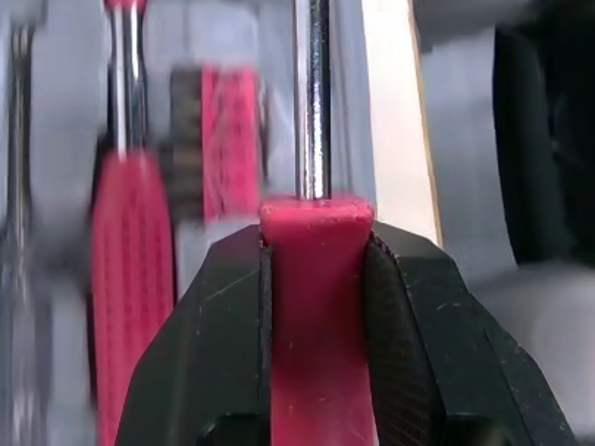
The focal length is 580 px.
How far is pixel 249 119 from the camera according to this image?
0.174m

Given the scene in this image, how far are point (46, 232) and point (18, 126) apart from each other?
30 mm

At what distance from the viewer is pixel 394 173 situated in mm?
206

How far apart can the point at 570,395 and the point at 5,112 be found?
0.945 feet

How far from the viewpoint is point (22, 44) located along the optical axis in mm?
156

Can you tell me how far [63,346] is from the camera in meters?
0.153

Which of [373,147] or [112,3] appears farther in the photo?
[373,147]

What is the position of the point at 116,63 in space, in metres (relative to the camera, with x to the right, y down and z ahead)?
(-0.053, -0.046, 0.164)

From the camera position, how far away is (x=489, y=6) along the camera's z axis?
350 mm

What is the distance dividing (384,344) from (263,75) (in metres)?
0.123

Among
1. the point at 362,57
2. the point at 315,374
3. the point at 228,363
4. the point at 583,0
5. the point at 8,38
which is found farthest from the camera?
the point at 583,0

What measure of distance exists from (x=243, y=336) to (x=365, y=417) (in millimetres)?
38

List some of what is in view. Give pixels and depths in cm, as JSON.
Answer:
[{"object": "pink-handled hammer", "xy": [122, 213], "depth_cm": 15.8}, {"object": "screwdriver", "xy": [316, 363], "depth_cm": 9.0}]

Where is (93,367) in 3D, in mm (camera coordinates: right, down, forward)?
(-56, 39, 156)

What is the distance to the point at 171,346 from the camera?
2.57 inches

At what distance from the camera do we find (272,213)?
8.4 cm

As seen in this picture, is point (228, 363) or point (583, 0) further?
point (583, 0)

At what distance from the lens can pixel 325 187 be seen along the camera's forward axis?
0.294 feet
